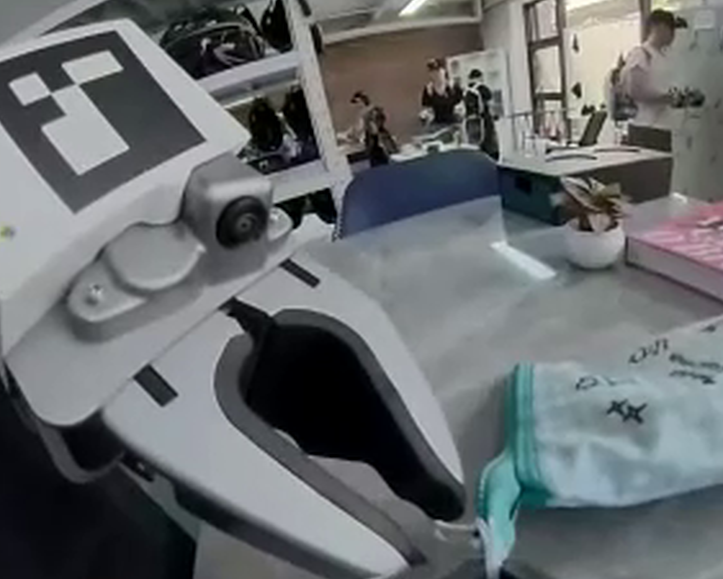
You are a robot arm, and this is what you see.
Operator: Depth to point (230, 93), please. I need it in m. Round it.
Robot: 1.56 metres
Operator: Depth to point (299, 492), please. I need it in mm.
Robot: 100 millimetres
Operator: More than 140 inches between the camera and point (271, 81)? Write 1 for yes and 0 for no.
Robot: 0
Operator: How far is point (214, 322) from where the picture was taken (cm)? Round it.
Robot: 13 centimetres
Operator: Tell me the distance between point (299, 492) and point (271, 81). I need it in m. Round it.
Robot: 1.73 metres
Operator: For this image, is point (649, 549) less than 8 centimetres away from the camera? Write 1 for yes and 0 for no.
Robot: 0
